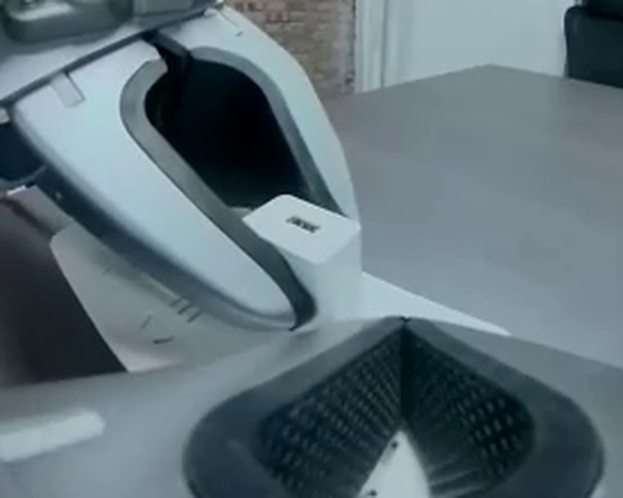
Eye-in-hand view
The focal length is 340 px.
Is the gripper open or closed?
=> It's open.
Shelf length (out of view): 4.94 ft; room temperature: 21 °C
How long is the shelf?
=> 4.94 ft
Compute the depth of the charger at <309, 243> in camera coordinates.
=> About 4.1 inches.
Can you tell how far the spot at pixel <451, 121> is from the camera?
=> About 15.1 inches.
Compared with the spot at pixel <399, 37>, is the spot at pixel <436, 279> closer to the camera? Write 1 for yes and 0 for no.
=> 1
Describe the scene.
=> Pale gripper parts with dark, hollow openings fill much of the view, and a small white block with dark lettering on top stands between them. Behind is a wide grey table, with a brick wall and part of a black chair in the background.
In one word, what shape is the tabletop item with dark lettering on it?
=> Cuboid
